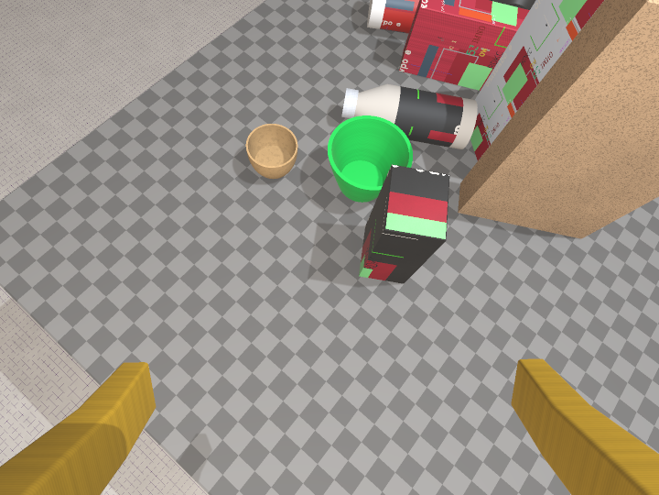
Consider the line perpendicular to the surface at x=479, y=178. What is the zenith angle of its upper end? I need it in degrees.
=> 90 deg
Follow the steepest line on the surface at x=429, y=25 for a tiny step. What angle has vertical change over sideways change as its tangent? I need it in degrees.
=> 90 deg
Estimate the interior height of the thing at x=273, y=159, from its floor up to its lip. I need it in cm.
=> 2.9 cm
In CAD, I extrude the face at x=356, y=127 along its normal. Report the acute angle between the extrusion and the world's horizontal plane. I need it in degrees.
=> 13 deg
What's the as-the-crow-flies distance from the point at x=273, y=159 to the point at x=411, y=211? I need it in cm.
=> 19.1 cm
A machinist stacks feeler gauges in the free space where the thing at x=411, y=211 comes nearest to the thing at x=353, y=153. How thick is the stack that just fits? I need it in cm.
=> 1.1 cm
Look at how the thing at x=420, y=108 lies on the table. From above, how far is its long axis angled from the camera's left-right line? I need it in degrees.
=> 9 deg
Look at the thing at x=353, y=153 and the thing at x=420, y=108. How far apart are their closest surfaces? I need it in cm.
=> 1.7 cm
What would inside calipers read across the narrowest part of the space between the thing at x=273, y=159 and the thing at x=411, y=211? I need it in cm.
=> 9.3 cm
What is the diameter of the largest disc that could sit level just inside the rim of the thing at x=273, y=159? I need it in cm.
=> 4.7 cm
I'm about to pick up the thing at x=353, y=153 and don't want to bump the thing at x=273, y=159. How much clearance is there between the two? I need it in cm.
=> 3.3 cm
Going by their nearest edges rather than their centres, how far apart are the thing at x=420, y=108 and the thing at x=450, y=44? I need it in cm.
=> 5.0 cm
